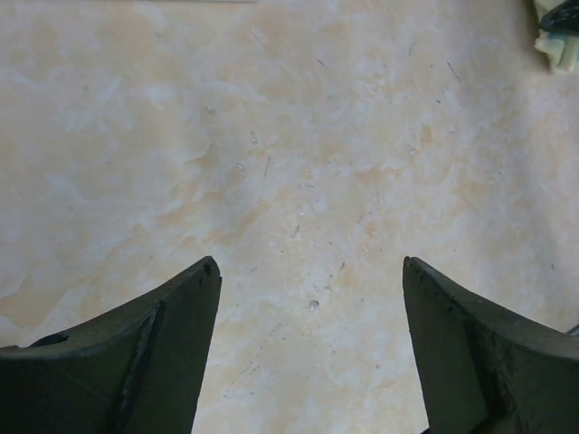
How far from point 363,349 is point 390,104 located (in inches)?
8.87

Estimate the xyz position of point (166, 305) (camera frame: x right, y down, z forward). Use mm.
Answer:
(-30, 22, 98)

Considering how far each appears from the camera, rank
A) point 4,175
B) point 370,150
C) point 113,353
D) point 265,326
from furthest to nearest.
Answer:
point 370,150
point 265,326
point 4,175
point 113,353

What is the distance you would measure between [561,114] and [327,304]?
376 millimetres

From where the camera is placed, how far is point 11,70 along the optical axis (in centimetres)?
25.2

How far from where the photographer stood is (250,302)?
30.8cm

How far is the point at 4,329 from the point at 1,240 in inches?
2.20

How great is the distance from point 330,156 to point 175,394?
0.261 m

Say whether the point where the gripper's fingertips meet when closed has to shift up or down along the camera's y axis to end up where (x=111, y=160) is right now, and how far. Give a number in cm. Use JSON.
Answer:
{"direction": "up", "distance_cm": 5.8}

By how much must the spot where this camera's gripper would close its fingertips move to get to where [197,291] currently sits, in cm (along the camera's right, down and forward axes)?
(-3.6, 0.3, -2.8)

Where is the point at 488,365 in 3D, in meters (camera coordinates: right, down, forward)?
(0.041, 0.030, 0.077)

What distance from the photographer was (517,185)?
421 millimetres

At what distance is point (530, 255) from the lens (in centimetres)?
43.0

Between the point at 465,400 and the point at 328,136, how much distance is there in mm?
271

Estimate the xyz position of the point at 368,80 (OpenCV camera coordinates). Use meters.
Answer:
(0.072, -0.124, 0.349)

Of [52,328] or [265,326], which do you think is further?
[265,326]

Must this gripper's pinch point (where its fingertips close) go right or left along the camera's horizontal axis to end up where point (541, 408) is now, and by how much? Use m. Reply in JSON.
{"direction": "right", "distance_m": 0.032}

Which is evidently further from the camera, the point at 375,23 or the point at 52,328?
the point at 375,23

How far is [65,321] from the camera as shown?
0.861 ft

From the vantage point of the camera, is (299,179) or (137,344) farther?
(299,179)

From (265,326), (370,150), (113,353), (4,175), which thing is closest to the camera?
(113,353)

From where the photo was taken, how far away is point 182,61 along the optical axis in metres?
0.290

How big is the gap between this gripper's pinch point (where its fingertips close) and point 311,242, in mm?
179

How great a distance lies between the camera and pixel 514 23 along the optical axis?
1.380 ft

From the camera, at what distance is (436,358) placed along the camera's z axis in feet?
0.354

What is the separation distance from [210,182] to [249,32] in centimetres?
12.3

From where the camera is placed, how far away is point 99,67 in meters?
0.270
